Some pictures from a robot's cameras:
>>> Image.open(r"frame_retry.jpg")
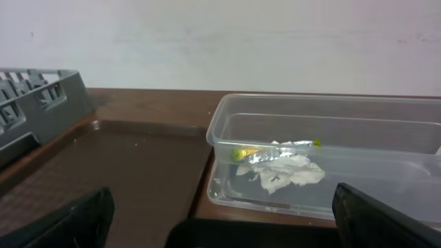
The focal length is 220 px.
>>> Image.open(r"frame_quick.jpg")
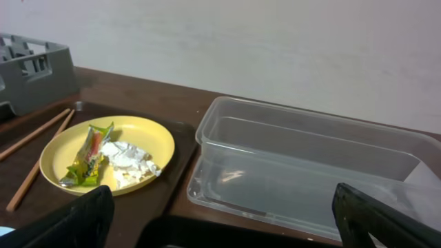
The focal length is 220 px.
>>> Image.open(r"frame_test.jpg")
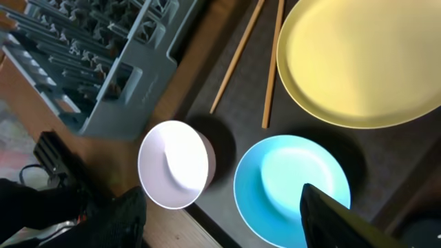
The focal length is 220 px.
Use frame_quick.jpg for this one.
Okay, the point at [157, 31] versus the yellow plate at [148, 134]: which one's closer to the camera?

The yellow plate at [148, 134]

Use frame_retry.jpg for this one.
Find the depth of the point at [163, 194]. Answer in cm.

About 31.3 cm

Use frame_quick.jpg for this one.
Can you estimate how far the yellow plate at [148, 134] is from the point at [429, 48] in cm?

About 61.2 cm

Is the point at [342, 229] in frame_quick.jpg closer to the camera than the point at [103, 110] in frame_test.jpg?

Yes

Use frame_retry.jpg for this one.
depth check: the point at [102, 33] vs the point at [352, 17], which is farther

The point at [102, 33]

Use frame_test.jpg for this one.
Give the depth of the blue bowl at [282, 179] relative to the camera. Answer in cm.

About 28.0 cm

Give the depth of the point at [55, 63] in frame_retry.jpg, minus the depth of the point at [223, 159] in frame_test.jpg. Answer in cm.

34.8 cm

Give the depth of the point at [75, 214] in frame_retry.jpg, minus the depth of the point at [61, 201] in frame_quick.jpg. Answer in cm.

-19.2 cm

